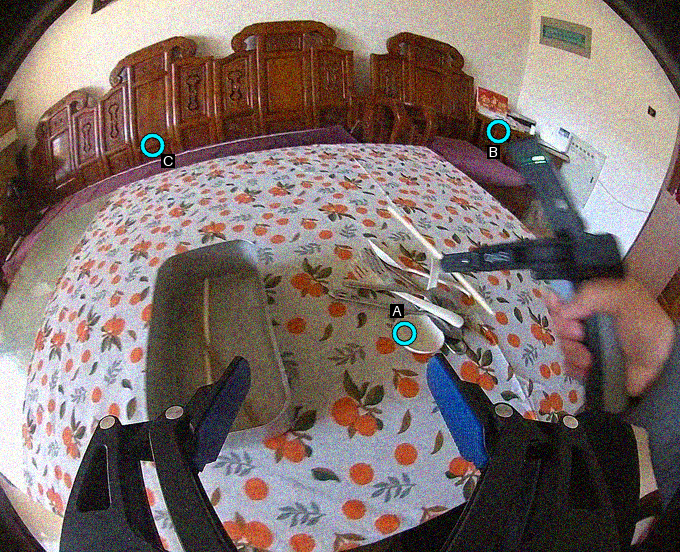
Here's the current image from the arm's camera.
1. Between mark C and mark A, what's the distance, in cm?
146.1 cm
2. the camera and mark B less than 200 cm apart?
yes
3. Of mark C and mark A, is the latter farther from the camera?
no
